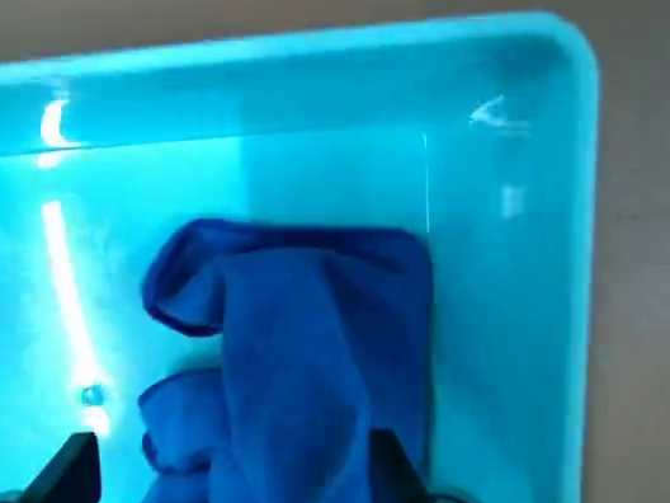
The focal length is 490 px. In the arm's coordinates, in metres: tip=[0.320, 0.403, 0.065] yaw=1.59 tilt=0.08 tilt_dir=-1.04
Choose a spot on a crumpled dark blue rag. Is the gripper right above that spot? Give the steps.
Crumpled dark blue rag: pixel (295, 379)
Going straight down, the gripper lands at: (244, 415)
Offset right in the picture ≈ 0.017 m
Offset up in the picture ≈ 0.013 m
Picture right, in the arm's axes = (cos(yaw), sin(yaw)) = (cos(1.59), sin(1.59)) = (-0.019, 1.000)
Picture up, in the arm's axes = (-sin(yaw), cos(yaw)) = (-1.000, -0.019)
Move = offset right · picture right + offset up · picture up = 0.017 · (-0.019, 1.000) + 0.013 · (-1.000, -0.019) = (-0.013, 0.017) m
Target = tip + move = (0.320, 0.403) + (-0.013, 0.017) = (0.307, 0.420) m
Distance to move = √((-0.013)² + 0.017²) = 0.021 m
Lined up (within 0.02 m)? 0.021 ≥ 0.02, so no
